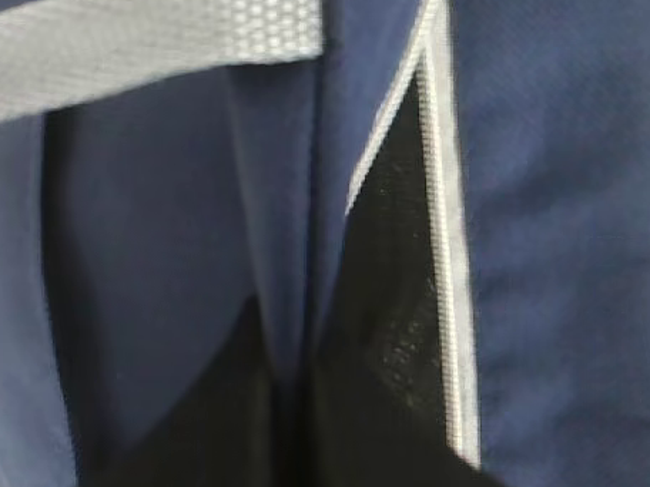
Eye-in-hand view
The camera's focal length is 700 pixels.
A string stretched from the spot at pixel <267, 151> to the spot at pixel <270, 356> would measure 3 centimeters.
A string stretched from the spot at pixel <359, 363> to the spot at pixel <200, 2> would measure 5 centimeters.
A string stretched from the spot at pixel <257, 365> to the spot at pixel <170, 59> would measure 4 centimeters.
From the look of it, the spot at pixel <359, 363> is 10 centimeters from the camera.
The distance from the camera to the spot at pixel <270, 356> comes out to 10 centimeters.
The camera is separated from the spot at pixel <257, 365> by 9 centimeters.
